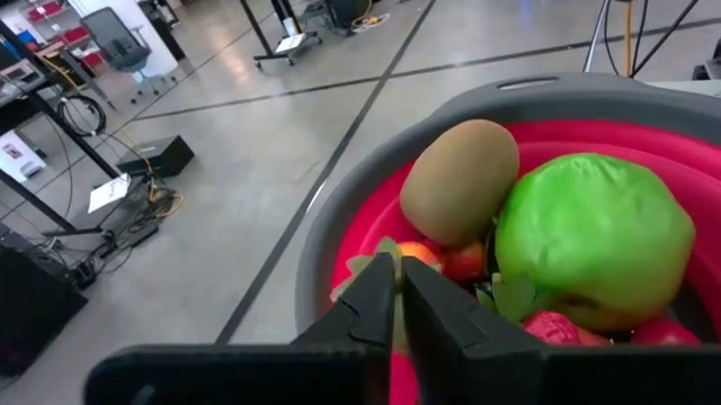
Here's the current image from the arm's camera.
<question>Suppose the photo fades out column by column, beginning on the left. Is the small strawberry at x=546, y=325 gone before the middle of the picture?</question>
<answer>no</answer>
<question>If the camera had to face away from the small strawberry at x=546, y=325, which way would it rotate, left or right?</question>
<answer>left</answer>
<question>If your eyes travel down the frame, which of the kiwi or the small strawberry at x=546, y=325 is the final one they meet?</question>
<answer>the small strawberry</answer>
